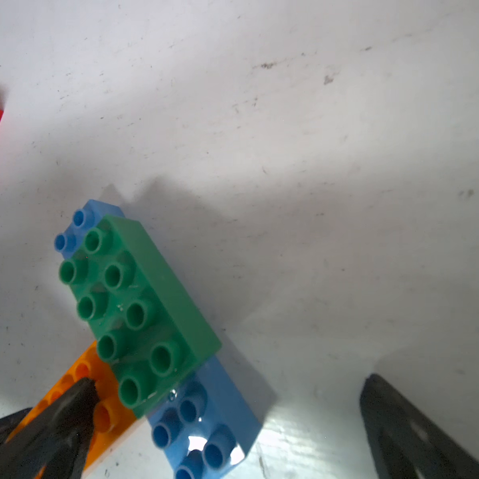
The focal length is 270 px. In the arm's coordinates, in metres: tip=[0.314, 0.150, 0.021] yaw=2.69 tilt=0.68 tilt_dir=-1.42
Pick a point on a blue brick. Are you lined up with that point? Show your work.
Blue brick: pixel (206, 428)
Going straight down, the gripper lands at: (256, 364)
Error right in the picture ~ -0.012 m
Error up in the picture ~ -0.016 m
Picture right, in the arm's axes = (cos(yaw), sin(yaw)) = (cos(2.69), sin(2.69)) = (-0.900, 0.436)
Picture up, in the arm's axes = (-sin(yaw), cos(yaw)) = (-0.436, -0.900)
Move = error right * picture right + error up * picture up = -0.012 * (-0.900, 0.436) + (-0.016) * (-0.436, -0.900) = (0.018, 0.009) m
Target = tip + move = (0.314, 0.150) + (0.018, 0.009) = (0.332, 0.159) m
Distance to move = sqrt(0.018**2 + 0.009**2) = 0.02012 m
Lined up (within 0.02 m)? 0.02012 >= 0.02, so no
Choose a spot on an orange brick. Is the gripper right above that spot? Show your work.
Orange brick: pixel (106, 414)
Going straight down, the gripper lands at: (256, 364)
Error right in the picture ~ -0.040 m
Error up in the picture ~ -0.007 m
Picture right, in the arm's axes = (cos(yaw), sin(yaw)) = (cos(2.69), sin(2.69)) = (-0.900, 0.436)
Picture up, in the arm's axes = (-sin(yaw), cos(yaw)) = (-0.436, -0.900)
Move = error right * picture right + error up * picture up = -0.040 * (-0.900, 0.436) + (-0.007) * (-0.436, -0.900) = (0.039, -0.011) m
Target = tip + move = (0.314, 0.150) + (0.039, -0.011) = (0.353, 0.139) m
Distance to move = sqrt(0.039**2 + (-0.011)**2) = 0.041 m
Lined up (within 0.02 m)? 0.041 >= 0.02, so no
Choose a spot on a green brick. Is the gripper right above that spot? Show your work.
Green brick: pixel (140, 310)
Going straight down, the gripper lands at: (256, 364)
Error right in the picture ~ -0.029 m
Error up in the picture ~ 0.026 m
Picture right, in the arm's axes = (cos(yaw), sin(yaw)) = (cos(2.69), sin(2.69)) = (-0.900, 0.436)
Picture up, in the arm's axes = (-sin(yaw), cos(yaw)) = (-0.436, -0.900)
Move = error right * picture right + error up * picture up = -0.029 * (-0.900, 0.436) + 0.026 * (-0.436, -0.900) = (0.015, -0.036) m
Target = tip + move = (0.314, 0.150) + (0.015, -0.036) = (0.329, 0.114) m
Distance to move = sqrt(0.015**2 + (-0.036)**2) = 0.039 m
Lined up (within 0.02 m)? 0.039 >= 0.02, so no
